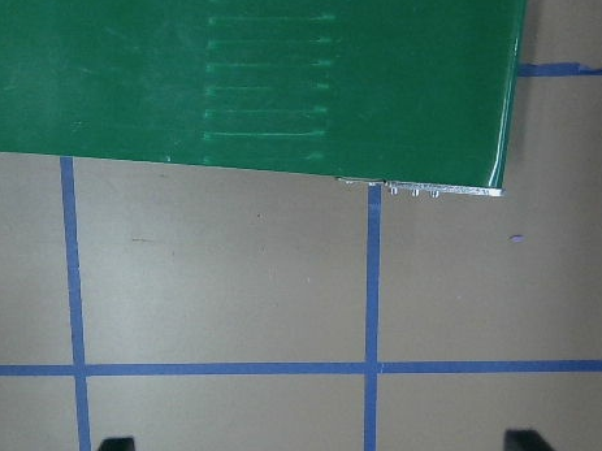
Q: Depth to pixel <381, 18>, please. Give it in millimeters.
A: 396 mm
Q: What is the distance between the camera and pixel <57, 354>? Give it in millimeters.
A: 501 mm
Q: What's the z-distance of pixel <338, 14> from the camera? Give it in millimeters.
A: 395 mm
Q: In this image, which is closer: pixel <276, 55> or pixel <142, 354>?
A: pixel <276, 55>
